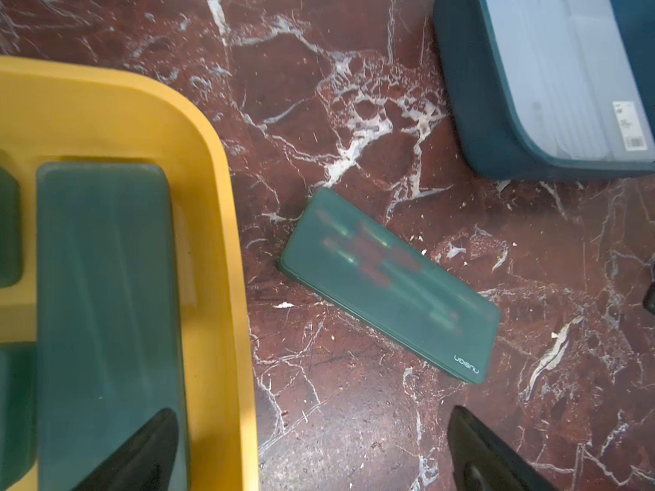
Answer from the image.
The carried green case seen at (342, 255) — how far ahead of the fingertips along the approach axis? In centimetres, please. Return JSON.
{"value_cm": 14.0}
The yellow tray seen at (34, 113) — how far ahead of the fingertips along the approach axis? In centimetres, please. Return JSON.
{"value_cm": 10.7}
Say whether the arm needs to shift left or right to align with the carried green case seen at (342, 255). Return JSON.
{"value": "right"}
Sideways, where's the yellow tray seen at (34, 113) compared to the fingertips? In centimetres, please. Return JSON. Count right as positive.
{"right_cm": -14.9}
